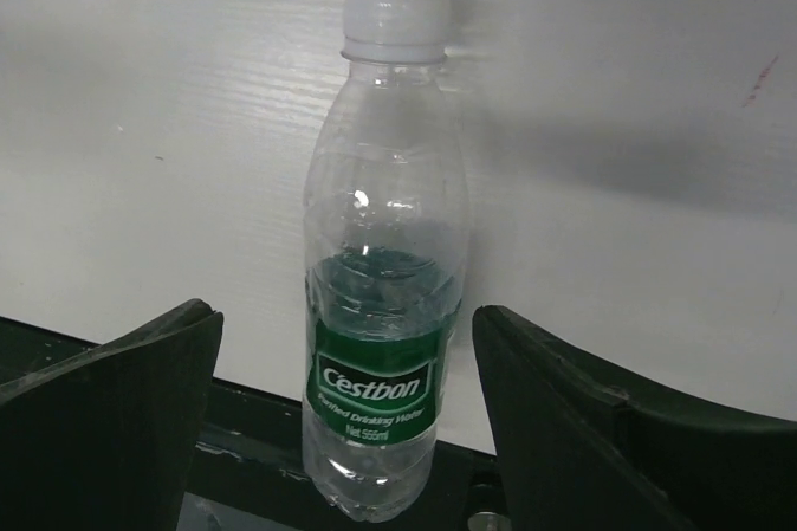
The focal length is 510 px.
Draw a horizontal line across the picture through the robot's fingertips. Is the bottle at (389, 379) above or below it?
below
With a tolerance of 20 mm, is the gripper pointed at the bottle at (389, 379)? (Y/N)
N
